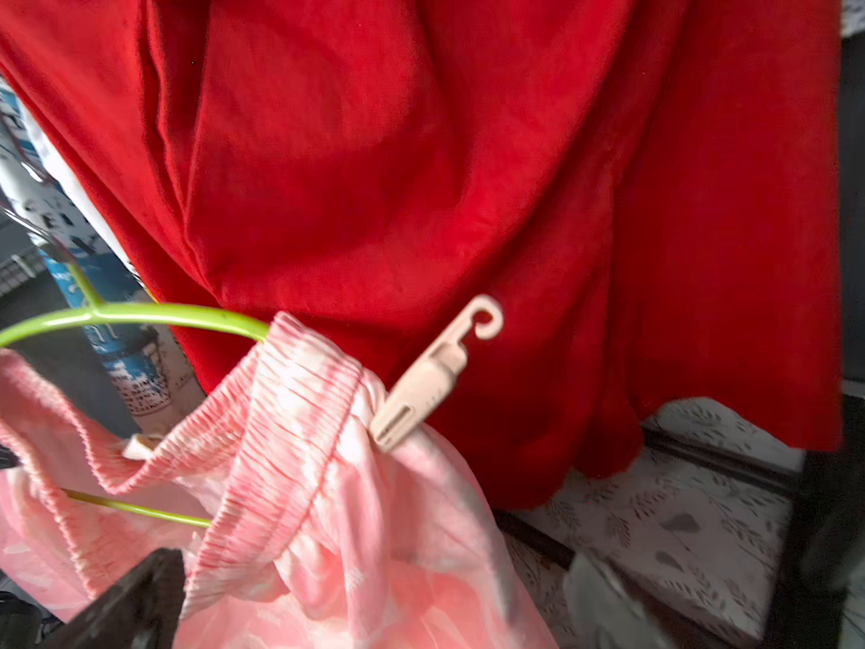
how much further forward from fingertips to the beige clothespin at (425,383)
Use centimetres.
5.5 cm forward.
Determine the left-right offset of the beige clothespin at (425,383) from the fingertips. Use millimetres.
From here, 14 mm right.
